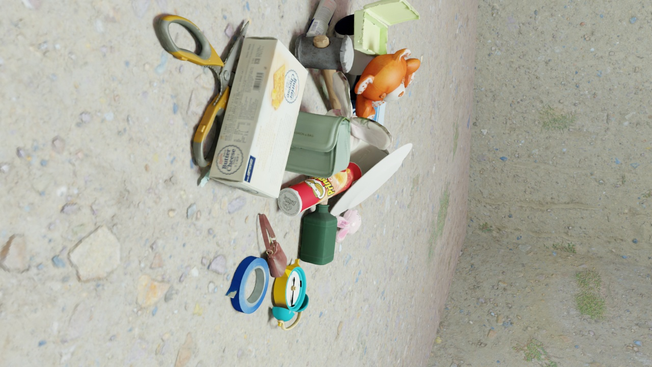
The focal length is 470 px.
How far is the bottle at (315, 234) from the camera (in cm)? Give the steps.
Edges: (321, 204), (314, 264)
Actual size parallel to the image plane ≈ 12.3 cm
Size in pixels = √((321 − 314)² + (264 − 204)²) = 60 px
Distance from the camera = focal length × actual size / size in pixels = 470 × 12.3 / 60 = 96.3 cm
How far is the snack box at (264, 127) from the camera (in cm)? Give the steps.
Edges: (279, 41), (241, 189)
Actual size parallel to the image plane ≈ 22.1 cm
Size in pixels = √((279 − 241)² + (189 − 41)²) = 153 px
Distance from the camera = focal length × actual size / size in pixels = 470 × 22.1 / 153 = 67.9 cm
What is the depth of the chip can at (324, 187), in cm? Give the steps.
Edges: (278, 207), (359, 167)
Actual size parallel to the image plane ≈ 17.5 cm
Size in pixels = √((359 − 278)² + (207 − 167)²) = 90 px
Distance from the camera = focal length × actual size / size in pixels = 470 × 17.5 / 90 = 91.4 cm
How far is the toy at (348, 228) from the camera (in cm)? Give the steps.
Edges: (356, 210), (336, 242)
Actual size parallel to the image plane ≈ 9.0 cm
Size in pixels = √((356 − 336)² + (242 − 210)²) = 38 px
Distance from the camera = focal length × actual size / size in pixels = 470 × 9.0 / 38 = 111.3 cm
